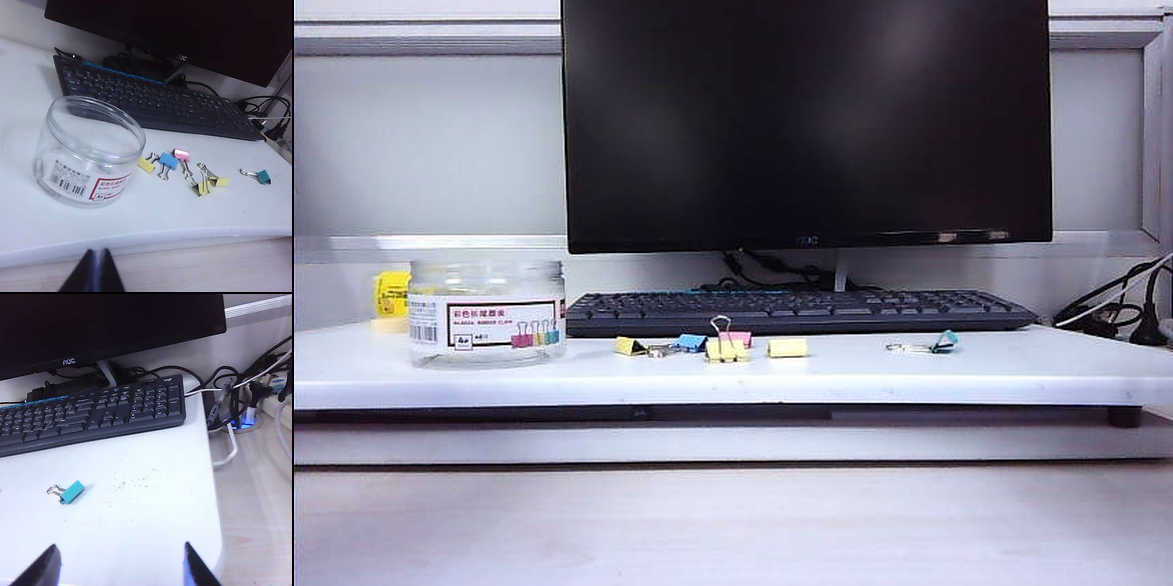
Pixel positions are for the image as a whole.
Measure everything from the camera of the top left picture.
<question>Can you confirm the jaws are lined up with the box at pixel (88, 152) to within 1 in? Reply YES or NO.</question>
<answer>NO</answer>
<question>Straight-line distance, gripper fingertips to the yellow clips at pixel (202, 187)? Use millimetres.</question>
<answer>Approximately 289 mm.</answer>
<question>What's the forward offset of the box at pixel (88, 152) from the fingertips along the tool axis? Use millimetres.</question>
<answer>Roughly 129 mm.</answer>
